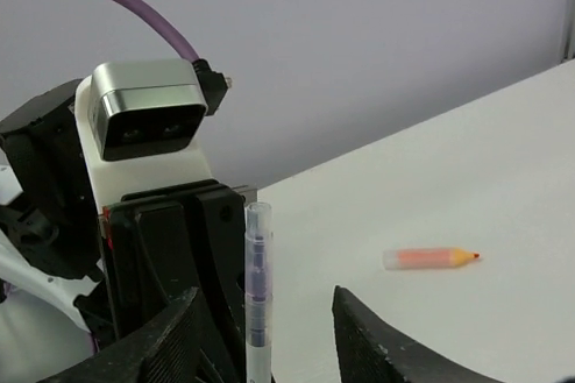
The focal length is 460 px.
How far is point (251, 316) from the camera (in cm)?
16.0
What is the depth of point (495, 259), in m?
0.493
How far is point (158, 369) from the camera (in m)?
0.095
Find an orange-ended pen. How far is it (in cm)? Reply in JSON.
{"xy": [431, 259], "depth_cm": 50.6}
